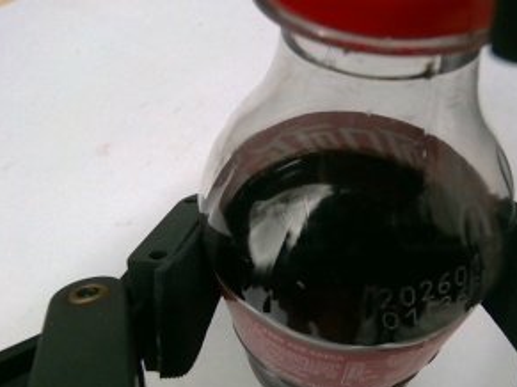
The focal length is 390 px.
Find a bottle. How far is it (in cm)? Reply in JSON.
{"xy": [356, 194], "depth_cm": 6.4}
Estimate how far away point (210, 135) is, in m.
0.271
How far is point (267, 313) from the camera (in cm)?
7.2
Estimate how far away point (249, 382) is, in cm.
18.1
